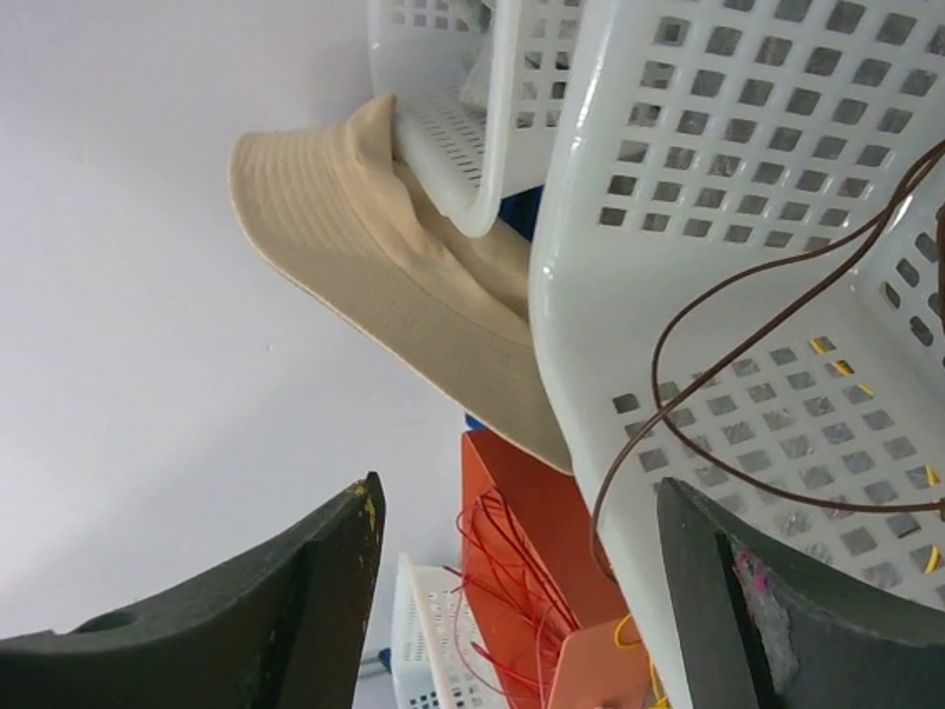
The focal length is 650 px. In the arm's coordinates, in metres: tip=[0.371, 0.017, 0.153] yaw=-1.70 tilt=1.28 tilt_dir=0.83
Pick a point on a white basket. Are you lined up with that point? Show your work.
White basket: pixel (417, 67)
Spot straight below the gripper: (910, 431)
Offset right in the image ≈ -0.338 m
Offset up in the image ≈ 0.156 m
Image right, in the arm's axes = (cos(yaw), sin(yaw)) = (cos(-1.70), sin(-1.70)) = (-0.129, -0.992)
Image up, in the arm's axes = (-sin(yaw), cos(yaw)) = (0.992, -0.129)
Move = offset right · image right + offset up · image up = -0.338 · (-0.129, -0.992) + 0.156 · (0.992, -0.129) = (0.198, 0.315) m
Goal = tip + move = (0.371, 0.017) + (0.198, 0.315) = (0.569, 0.332) m
Length of the move = √(0.198² + 0.315²) = 0.372 m
Lined up (within 0.02 m)? 0.372 ≥ 0.02, so no
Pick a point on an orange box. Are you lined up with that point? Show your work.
Orange box: pixel (597, 674)
Spot straight below the gripper: (910, 431)
Offset right in the image ≈ -0.149 m
Offset up in the image ≈ -0.188 m
Image right, in the arm's axes = (cos(yaw), sin(yaw)) = (cos(-1.70), sin(-1.70)) = (-0.129, -0.992)
Image up, in the arm's axes = (-sin(yaw), cos(yaw)) = (0.992, -0.129)
Move = offset right · image right + offset up · image up = -0.149 · (-0.129, -0.992) + (-0.188) · (0.992, -0.129) = (-0.167, 0.172) m
Goal = tip + move = (0.371, 0.017) + (-0.167, 0.172) = (0.204, 0.189) m
Length of the move = √((-0.167)² + 0.172²) = 0.240 m
Lined up (within 0.02 m)? 0.240 ≥ 0.02, so no
